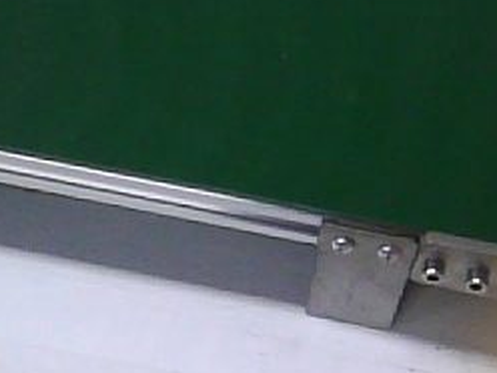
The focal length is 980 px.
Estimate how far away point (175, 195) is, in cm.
33.5
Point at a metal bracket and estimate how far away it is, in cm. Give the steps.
Location: (363, 265)
Edges: (316, 266), (405, 284)
Size in pixels = sqrt((405 - 316)**2 + (284 - 266)**2) = 91 px
True size ~ 3.2 cm
Distance = focal length * true size / size in pixels = 980 * 3.2 / 91 = 34.5 cm
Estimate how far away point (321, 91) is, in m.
0.355
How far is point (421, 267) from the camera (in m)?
0.333
